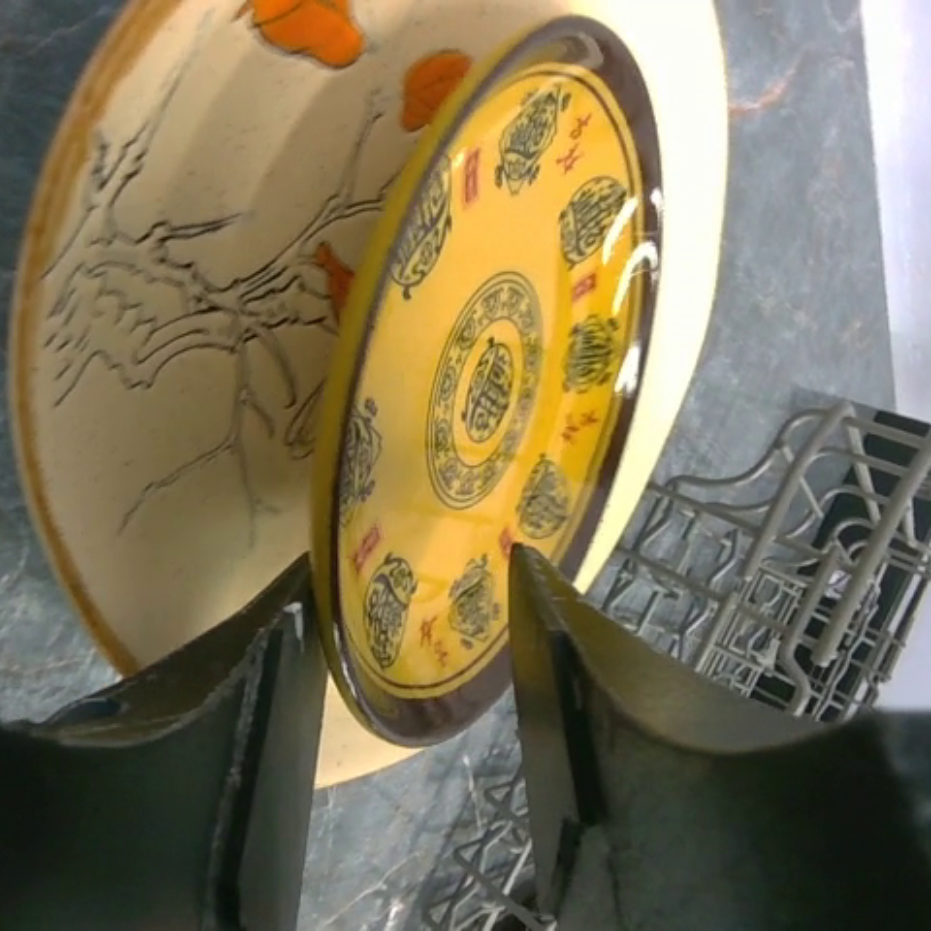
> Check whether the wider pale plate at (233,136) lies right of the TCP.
No
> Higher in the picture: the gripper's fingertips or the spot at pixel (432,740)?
The gripper's fingertips.
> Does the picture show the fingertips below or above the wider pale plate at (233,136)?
Below.
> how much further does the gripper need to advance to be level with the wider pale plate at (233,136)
Roughly 29 millimetres.
